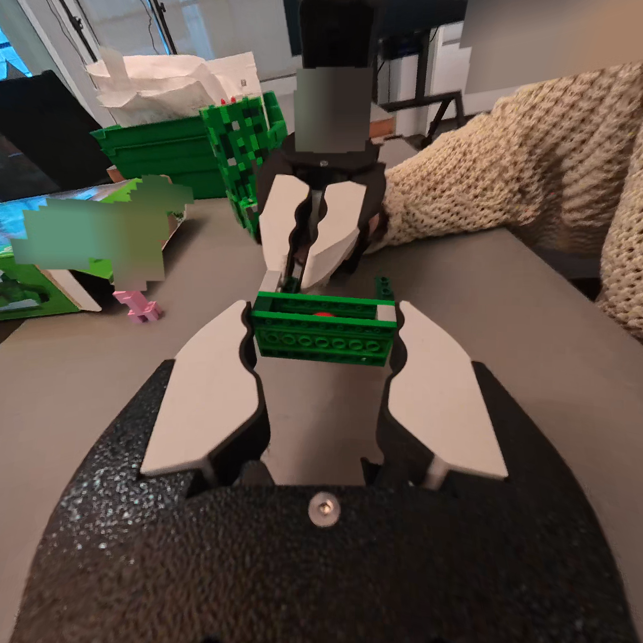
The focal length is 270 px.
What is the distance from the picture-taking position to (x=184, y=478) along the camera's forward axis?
0.189 feet

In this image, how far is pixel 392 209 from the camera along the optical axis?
27.8cm

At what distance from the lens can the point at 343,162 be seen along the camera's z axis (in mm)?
193

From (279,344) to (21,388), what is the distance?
27.1 cm

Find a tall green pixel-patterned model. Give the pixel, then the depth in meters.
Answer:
[240,153], 0.322 meters

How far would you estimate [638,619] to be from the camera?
102mm

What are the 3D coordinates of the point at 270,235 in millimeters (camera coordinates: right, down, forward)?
(-31, -53, 165)

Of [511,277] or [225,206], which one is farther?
[225,206]

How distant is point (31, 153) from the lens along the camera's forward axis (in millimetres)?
897

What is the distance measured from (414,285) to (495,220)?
13.5 centimetres

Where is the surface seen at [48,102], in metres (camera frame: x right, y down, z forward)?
(-1.027, -0.823, 1.016)

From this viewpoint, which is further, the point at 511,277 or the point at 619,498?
the point at 511,277

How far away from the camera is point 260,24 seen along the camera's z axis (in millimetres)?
2876

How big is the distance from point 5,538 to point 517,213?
488 millimetres

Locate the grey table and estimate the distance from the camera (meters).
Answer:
(104, 365), 0.243 meters

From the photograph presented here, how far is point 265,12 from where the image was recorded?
110.89 inches

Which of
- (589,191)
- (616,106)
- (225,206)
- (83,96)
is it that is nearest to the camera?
(616,106)

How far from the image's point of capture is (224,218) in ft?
1.47

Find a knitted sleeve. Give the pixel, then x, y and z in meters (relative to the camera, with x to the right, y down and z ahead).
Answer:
[487, 167], at (0.172, -0.159, 0.279)

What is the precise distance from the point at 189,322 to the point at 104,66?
0.44m
